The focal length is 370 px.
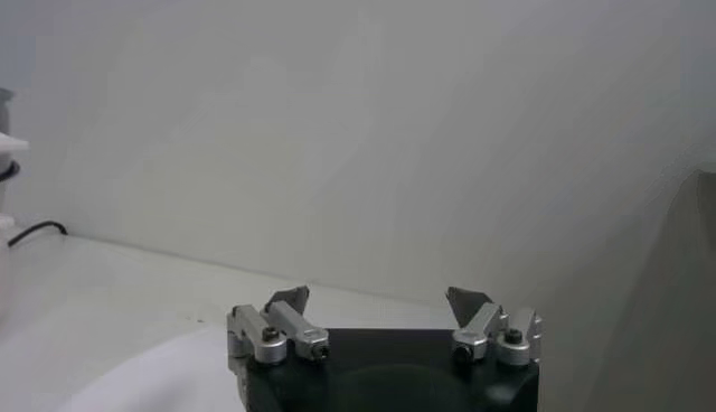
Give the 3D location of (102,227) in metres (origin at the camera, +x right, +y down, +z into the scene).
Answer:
(-0.409, 0.032, 0.571)

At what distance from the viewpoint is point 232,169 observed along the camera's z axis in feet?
1.751

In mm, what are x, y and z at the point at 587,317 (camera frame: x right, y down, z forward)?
(334, 162, 538)

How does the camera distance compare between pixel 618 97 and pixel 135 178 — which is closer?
pixel 618 97

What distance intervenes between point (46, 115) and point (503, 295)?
28.83 inches

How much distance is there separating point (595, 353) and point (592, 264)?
5.70 inches

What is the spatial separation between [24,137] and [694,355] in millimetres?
1048

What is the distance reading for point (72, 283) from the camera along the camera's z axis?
0.447 m

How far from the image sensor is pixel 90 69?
0.526 m

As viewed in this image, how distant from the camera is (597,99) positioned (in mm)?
466

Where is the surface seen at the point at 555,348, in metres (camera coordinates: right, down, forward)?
(0.295, 0.215, 0.554)

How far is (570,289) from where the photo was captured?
0.530 metres

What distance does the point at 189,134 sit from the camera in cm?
53.2

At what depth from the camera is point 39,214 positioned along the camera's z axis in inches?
22.60

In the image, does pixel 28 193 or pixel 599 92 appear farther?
pixel 28 193

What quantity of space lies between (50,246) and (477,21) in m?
0.670

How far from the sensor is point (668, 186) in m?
0.485

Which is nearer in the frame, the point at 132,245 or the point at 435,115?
the point at 435,115

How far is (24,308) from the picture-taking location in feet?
1.275

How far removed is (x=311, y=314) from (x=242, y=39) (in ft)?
1.260

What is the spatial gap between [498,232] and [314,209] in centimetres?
26.4
